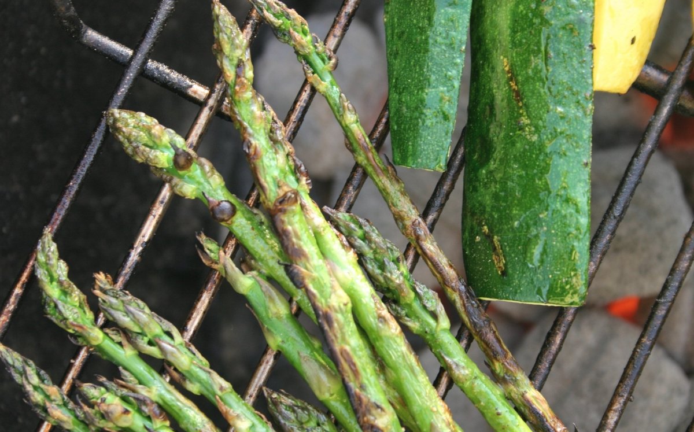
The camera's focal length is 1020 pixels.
how wide would u say the green asparagus at column 204, row 189 is
Use centimetres. -> 1.2 centimeters.
